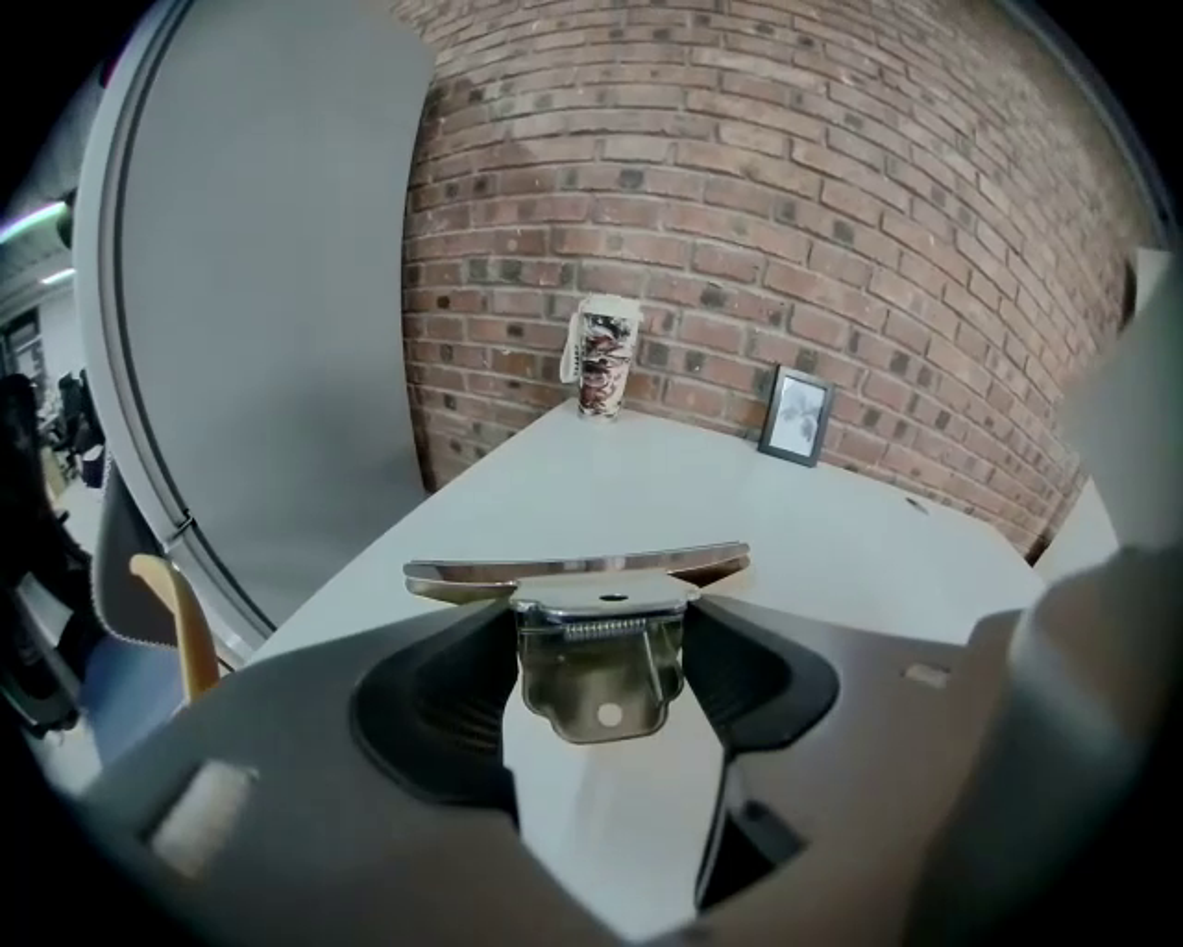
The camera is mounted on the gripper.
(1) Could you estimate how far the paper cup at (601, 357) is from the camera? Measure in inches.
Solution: About 14.9 in
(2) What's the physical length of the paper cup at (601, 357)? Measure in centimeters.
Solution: About 17.4 cm
